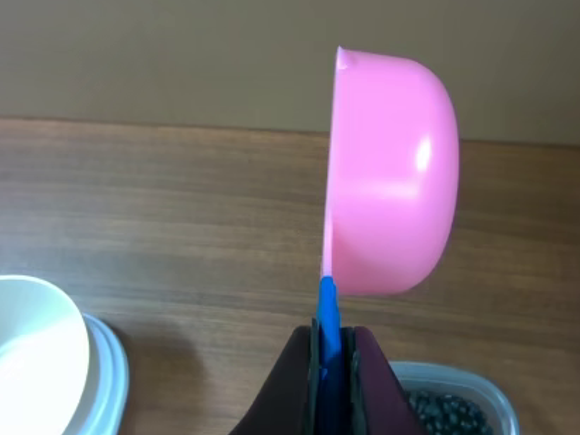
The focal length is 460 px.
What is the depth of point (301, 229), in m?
0.518
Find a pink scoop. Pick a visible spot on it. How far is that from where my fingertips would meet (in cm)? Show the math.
Where the fingertips would meet: pixel (332, 349), depth: about 9.5 cm
Pink scoop: pixel (393, 139), depth: about 11.0 cm
Ahead = object depth - fingertip depth = 11.0 - 9.5 = 1.5 cm
Right of the fingertips: about 1.4 cm
Down from the fingertips: about -4.5 cm
Straight-line distance = sqrt(ahead^2 + right^2 + down^2) = sqrt(1.5^2 + 1.4^2 + (-4.5)^2) = 4.9 cm
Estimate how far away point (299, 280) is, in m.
0.486
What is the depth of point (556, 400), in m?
0.423
